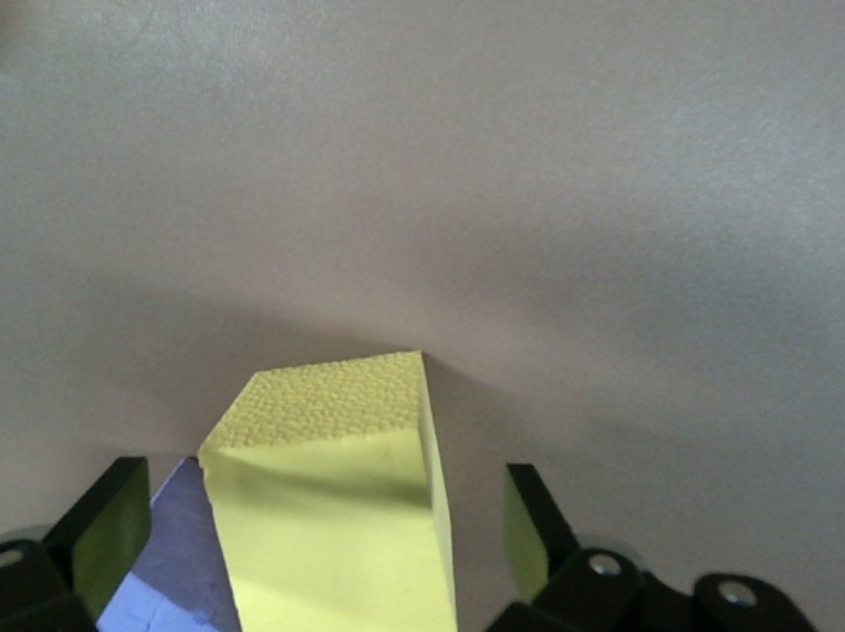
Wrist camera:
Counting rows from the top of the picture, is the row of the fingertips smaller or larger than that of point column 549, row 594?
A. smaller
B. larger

A. smaller

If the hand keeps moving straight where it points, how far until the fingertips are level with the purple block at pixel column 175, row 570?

0.9 cm.

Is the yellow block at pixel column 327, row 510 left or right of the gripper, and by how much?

Right by 0.1 cm.

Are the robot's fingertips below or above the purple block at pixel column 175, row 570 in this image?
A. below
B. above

B. above

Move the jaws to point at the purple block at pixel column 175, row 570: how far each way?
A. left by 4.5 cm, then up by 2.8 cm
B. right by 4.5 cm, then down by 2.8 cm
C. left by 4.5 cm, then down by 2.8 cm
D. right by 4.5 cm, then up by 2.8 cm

C. left by 4.5 cm, then down by 2.8 cm

